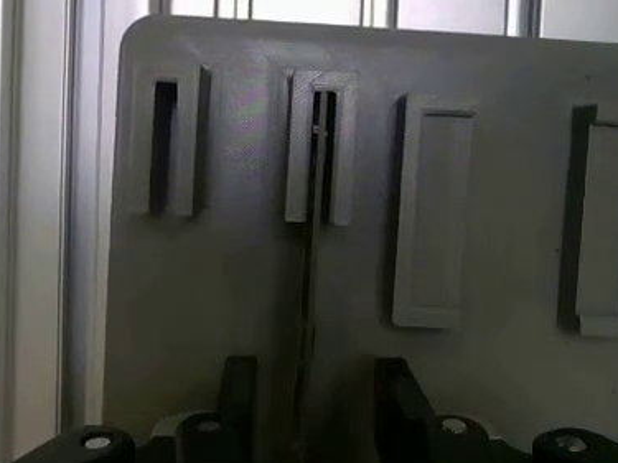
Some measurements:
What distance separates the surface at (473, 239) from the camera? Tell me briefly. The surface at (473, 239) has a depth from the camera of 173 mm.
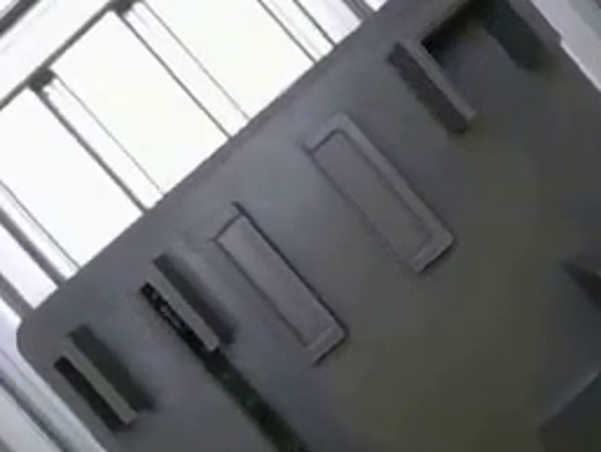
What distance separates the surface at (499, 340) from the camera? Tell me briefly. The surface at (499, 340) has a depth from the camera of 312 mm.
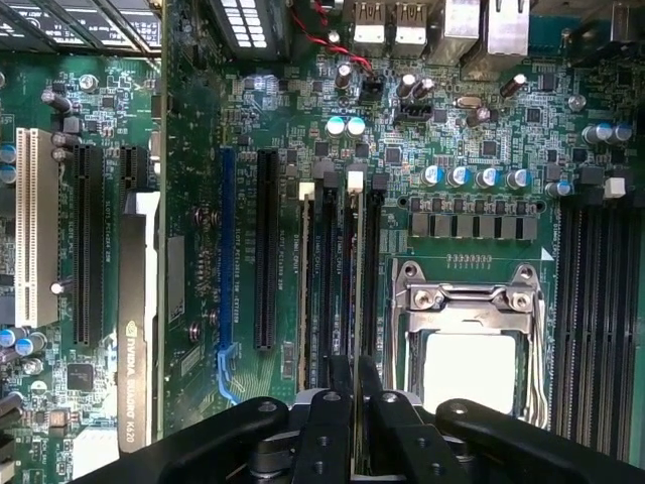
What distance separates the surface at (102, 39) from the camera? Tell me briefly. The surface at (102, 39) has a depth from the camera of 169 mm.
